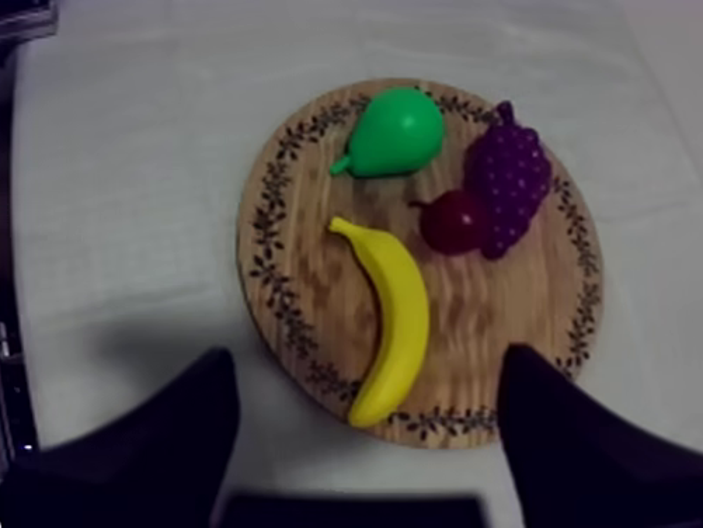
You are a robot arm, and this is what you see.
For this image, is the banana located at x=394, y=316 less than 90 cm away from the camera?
yes

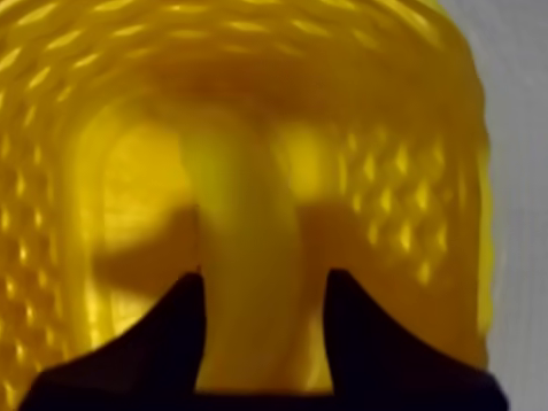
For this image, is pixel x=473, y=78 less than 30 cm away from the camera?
yes

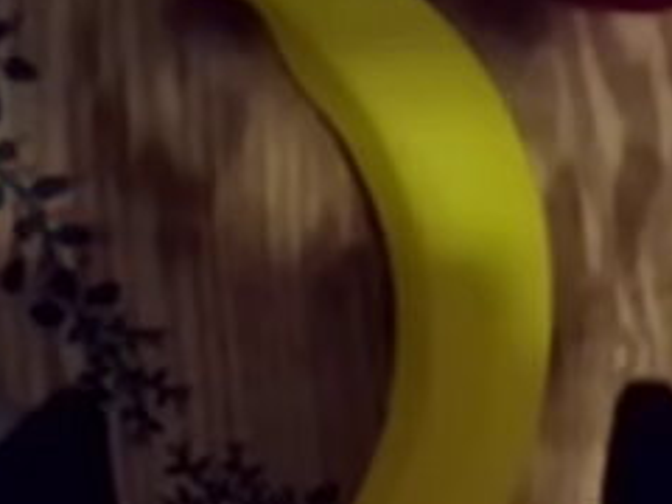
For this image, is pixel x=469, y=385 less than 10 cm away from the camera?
no

